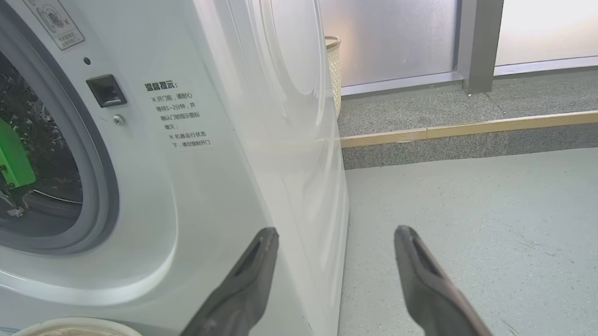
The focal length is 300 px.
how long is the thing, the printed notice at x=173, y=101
approx. 4.9 centimetres
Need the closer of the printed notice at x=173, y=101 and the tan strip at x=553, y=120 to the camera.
the printed notice
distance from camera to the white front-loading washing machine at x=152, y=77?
approx. 18.6 centimetres
